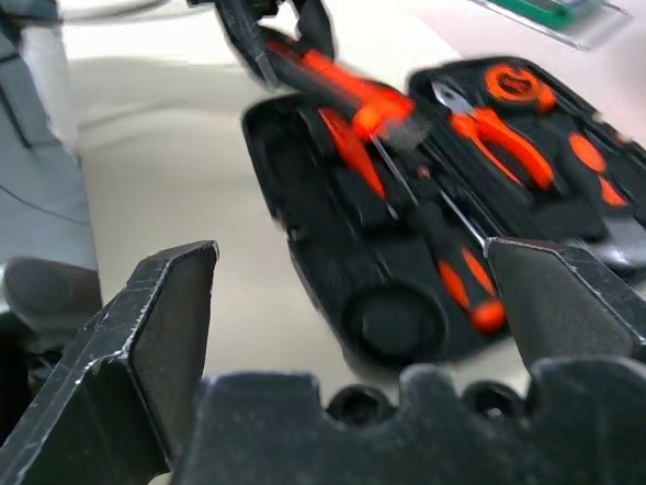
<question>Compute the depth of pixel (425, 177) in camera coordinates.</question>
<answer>About 315 millimetres.</answer>
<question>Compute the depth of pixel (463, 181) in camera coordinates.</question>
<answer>About 310 millimetres.</answer>
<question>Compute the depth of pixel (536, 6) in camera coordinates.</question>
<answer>About 508 millimetres.</answer>
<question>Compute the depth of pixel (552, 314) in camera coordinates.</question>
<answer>About 76 millimetres.</answer>
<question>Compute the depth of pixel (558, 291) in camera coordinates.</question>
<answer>About 73 millimetres.</answer>
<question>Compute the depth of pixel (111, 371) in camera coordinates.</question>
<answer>About 57 millimetres.</answer>
